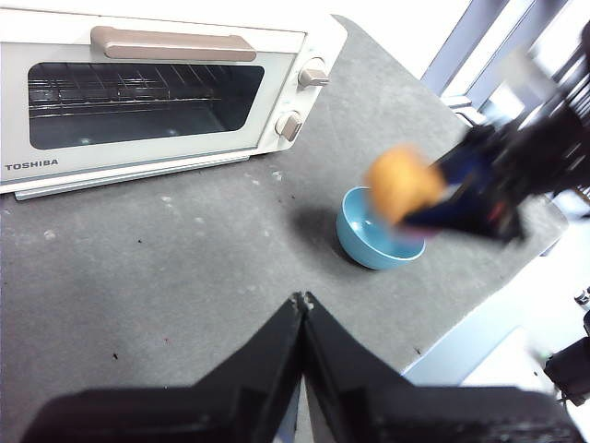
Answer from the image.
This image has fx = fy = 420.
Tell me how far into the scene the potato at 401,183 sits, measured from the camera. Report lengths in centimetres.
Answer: 34.7
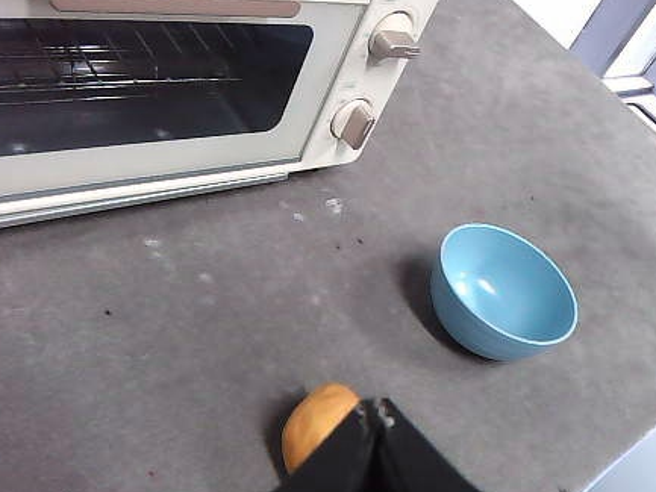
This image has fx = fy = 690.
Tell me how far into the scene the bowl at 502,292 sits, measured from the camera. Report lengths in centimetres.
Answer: 56.5
